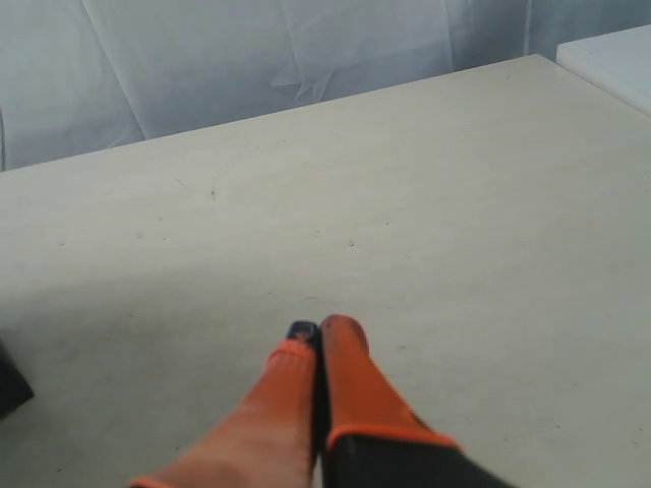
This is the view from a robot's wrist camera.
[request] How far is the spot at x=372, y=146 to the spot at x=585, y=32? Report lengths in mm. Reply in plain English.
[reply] Measured in 3D, the distance from the spot at x=372, y=146 to the spot at x=585, y=32 is 393mm.
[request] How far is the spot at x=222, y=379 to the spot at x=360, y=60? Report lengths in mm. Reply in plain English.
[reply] Measured in 3D, the distance from the spot at x=222, y=379 to the spot at x=360, y=60 is 493mm.
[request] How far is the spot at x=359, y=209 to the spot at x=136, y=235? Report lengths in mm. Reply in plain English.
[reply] Measured in 3D, the distance from the spot at x=359, y=209 to the spot at x=136, y=235 is 215mm.
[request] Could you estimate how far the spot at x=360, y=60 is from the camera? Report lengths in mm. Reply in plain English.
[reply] From the look of it, the spot at x=360, y=60 is 684mm from the camera.
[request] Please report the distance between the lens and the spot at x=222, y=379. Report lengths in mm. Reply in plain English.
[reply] From the look of it, the spot at x=222, y=379 is 332mm from the camera.
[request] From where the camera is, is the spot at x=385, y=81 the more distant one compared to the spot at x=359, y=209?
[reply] yes
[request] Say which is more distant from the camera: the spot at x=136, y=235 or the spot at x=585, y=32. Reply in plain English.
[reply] Comparing the spot at x=136, y=235 with the spot at x=585, y=32, the object at greater depth is the spot at x=585, y=32.
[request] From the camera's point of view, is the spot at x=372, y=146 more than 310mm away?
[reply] yes
